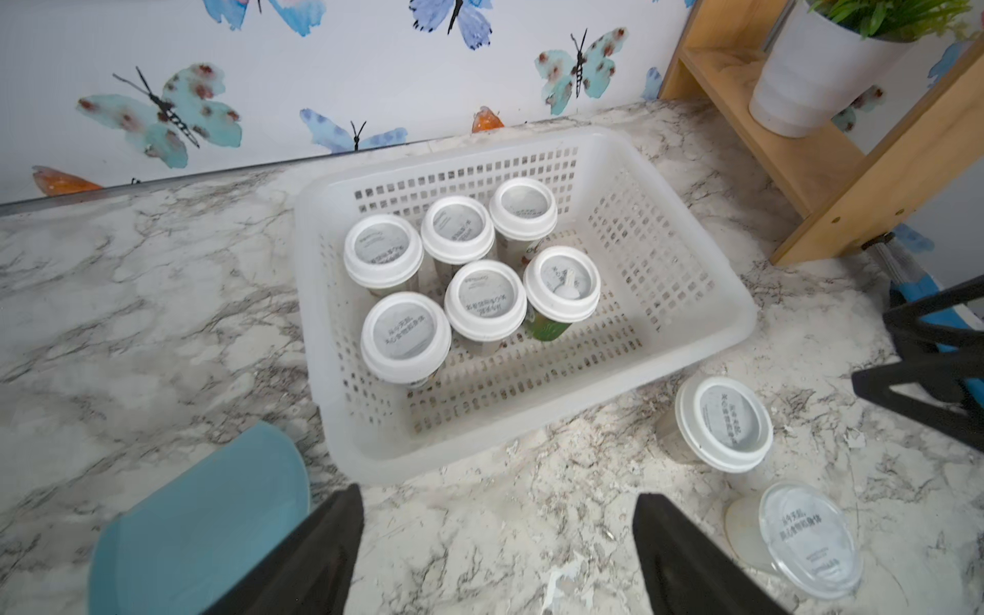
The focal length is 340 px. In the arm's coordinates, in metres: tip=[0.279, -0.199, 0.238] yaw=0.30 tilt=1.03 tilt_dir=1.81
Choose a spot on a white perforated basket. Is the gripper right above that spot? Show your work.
White perforated basket: at (674, 308)
Going straight down, the gripper lands at: (470, 531)
Error right in the picture ≈ 0.187 m
Error up in the picture ≈ 0.171 m
Picture right, in the arm's axes = (cos(yaw), sin(yaw)) = (cos(0.30), sin(0.30)) = (0.955, 0.296)
Picture up, in the arm's axes = (-sin(yaw), cos(yaw)) = (-0.296, 0.955)
Move = error right × picture right + error up × picture up = 0.187 × (0.955, 0.296) + 0.171 × (-0.296, 0.955) = (0.128, 0.219) m
Target = tip + move = (0.279, -0.199) + (0.128, 0.219) = (0.407, 0.020) m
Length of the move = √(0.128² + 0.219²) = 0.254 m
Lined up (within 0.02 m)? 0.254 ≥ 0.02, so no
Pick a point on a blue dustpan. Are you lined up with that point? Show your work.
Blue dustpan: at (179, 549)
Going straight down, the gripper lands at: (470, 531)
Error right in the picture ≈ -0.222 m
Error up in the picture ≈ -0.011 m
Picture right, in the arm's axes = (cos(yaw), sin(yaw)) = (cos(0.30), sin(0.30)) = (0.955, 0.296)
Picture up, in the arm's axes = (-sin(yaw), cos(yaw)) = (-0.296, 0.955)
Move = error right × picture right + error up × picture up = -0.222 × (0.955, 0.296) + (-0.011) × (-0.296, 0.955) = (-0.209, -0.076) m
Target = tip + move = (0.279, -0.199) + (-0.209, -0.076) = (0.070, -0.275) m
Length of the move = √((-0.209)² + (-0.076)²) = 0.222 m
Lined up (within 0.02 m)? 0.222 ≥ 0.02, so no
